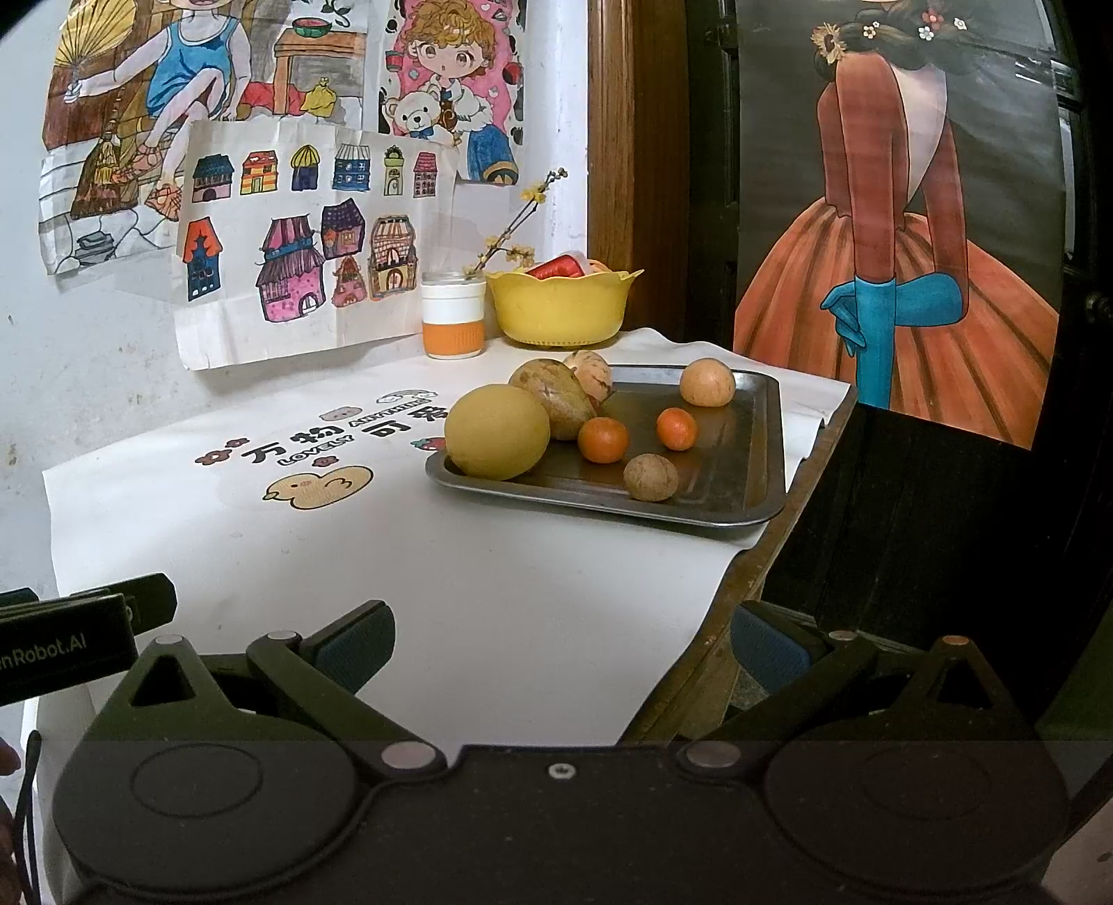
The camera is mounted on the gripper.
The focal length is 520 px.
Input: If a robot misplaced the tan round fruit near (705, 381) onto the big yellow round fruit near (496, 431)'s location, which direction in the image fixes it, left or right?
Output: Right.
Input: If the ratio of the length of the tan round fruit near (705, 381) to the length of the yellow bowl near (570, 312) were reported as greater than 1, would that be an error?
Output: Yes.
Input: In the camera image, which one lacks the other on its right side: the big yellow round fruit near (496, 431) or the tan round fruit near (705, 381)?
Output: The tan round fruit.
Input: Two boxes are each made to snugly fit one item, the yellow bowl near (570, 312) or the tan round fruit near (705, 381). Which box is made for the yellow bowl near (570, 312), the smaller box or the bigger box?
Output: The bigger box.
Input: If air were blown at the metal tray near (732, 475) from the photo's middle outward, which way would the metal tray near (732, 475) be pushed, left or right?
Output: Right.
